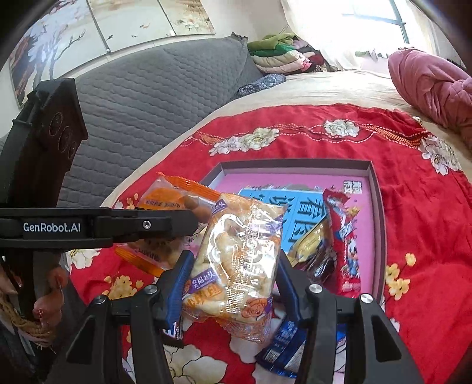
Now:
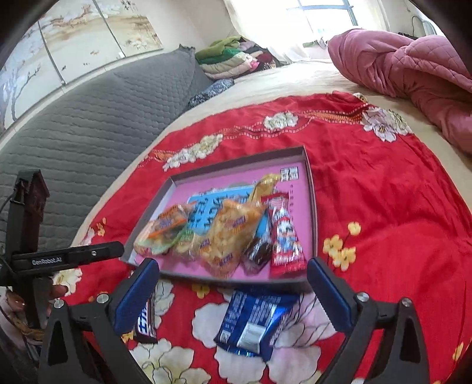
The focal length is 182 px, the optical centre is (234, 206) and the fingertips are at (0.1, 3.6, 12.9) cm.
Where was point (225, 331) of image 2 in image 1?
[274, 351]
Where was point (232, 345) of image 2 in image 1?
[277, 366]
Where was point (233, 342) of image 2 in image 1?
[280, 363]
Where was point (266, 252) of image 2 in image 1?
[332, 271]
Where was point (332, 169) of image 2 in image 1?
[396, 192]
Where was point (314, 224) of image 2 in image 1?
[378, 248]
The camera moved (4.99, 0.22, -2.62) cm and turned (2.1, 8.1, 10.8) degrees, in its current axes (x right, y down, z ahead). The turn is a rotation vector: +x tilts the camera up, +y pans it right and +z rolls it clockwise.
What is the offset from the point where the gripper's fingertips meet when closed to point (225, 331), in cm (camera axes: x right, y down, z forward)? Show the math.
Same point in image 1: (274, 351)
Lens distortion: too large to triangulate
Depth by eye ≈ 14.4 cm
Right of the camera ≈ -0.8 cm
Down from the camera ≈ 12.0 cm
Offset = (right, down, depth) - fingertips = (-0.8, 12.0, 14.4) - (0.1, 3.6, 12.9) = (-0.9, 8.4, 1.5) cm
If I closed now, would that point be between the fingertips? no
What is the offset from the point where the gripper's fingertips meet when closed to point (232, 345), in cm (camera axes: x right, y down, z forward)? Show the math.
Same point in image 1: (277, 366)
Lens distortion: too large to triangulate
Depth by eye ≈ 13.2 cm
Right of the camera ≈ -0.1 cm
Down from the camera ≈ 12.9 cm
Offset = (right, down, depth) - fingertips = (-0.1, 12.9, 13.2) - (0.1, 3.6, 12.9) = (-0.2, 9.3, 0.3) cm
If I closed now, would that point be between the fingertips? no
